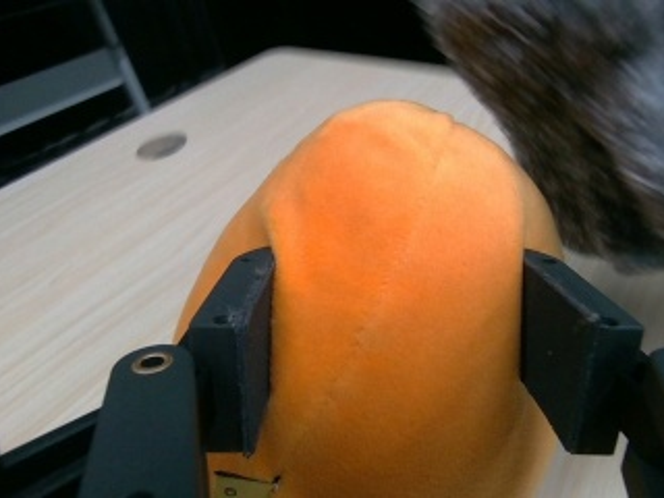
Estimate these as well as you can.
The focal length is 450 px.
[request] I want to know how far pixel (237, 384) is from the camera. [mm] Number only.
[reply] 68
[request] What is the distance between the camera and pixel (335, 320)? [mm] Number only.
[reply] 81
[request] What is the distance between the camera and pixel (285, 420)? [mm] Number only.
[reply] 80
